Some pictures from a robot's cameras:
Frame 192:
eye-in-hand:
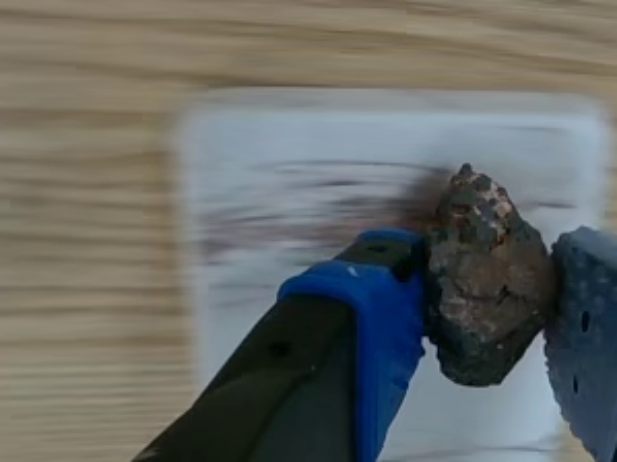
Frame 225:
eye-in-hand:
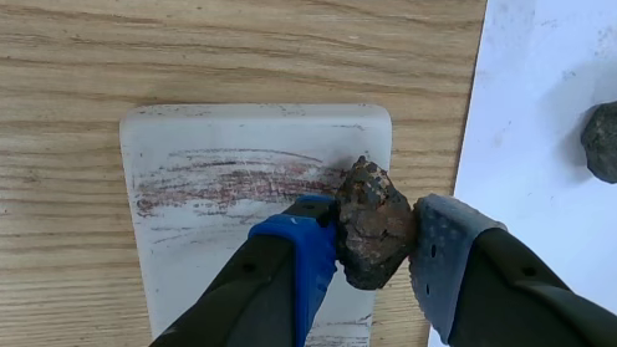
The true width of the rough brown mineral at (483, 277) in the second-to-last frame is 0.9 inches.
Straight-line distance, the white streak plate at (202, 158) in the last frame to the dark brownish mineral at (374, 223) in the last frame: 2.0 inches.
